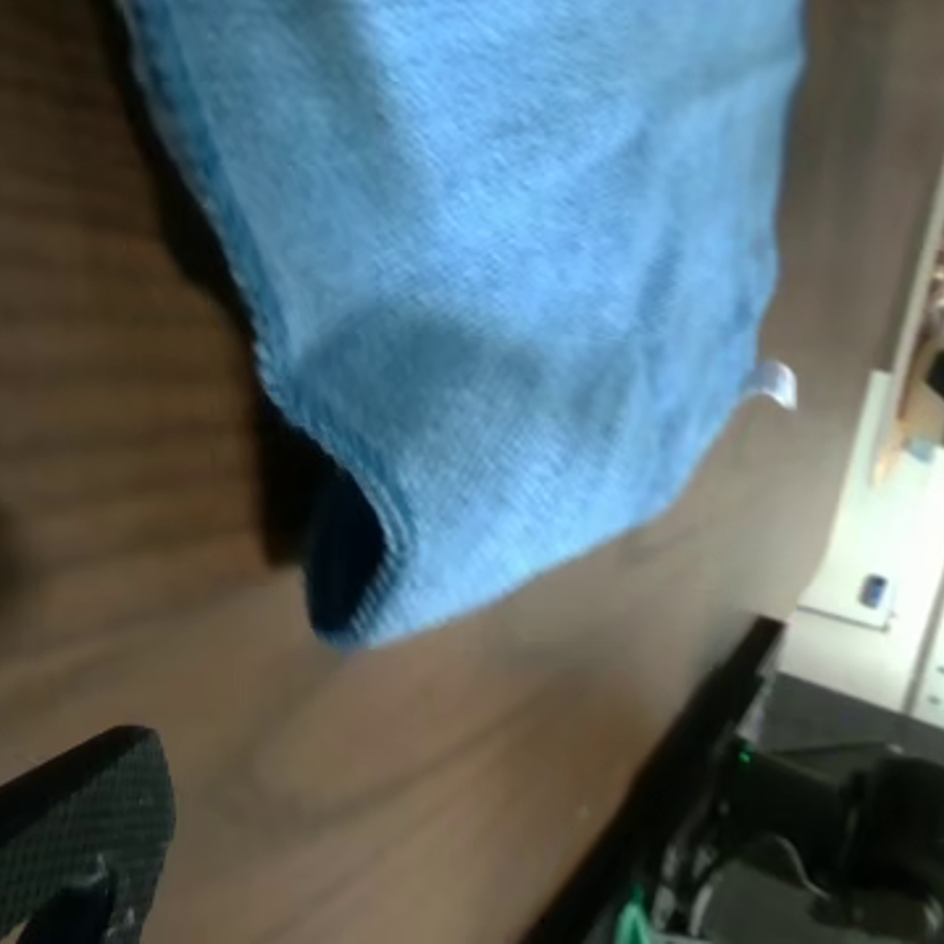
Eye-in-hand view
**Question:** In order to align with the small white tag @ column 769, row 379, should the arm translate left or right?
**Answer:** Right, that's it.

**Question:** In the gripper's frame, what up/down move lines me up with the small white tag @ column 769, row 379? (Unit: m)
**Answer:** Shift 0.059 meters down.

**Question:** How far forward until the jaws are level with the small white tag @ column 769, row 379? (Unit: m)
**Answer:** 0.291 meters in the pointing direction.

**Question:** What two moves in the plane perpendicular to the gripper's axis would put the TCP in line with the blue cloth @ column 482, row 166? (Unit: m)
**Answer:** It's 0.013 meters to the left and 0.053 meters up.

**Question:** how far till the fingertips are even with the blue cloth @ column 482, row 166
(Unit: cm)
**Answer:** I'd say 10.1 centimeters.

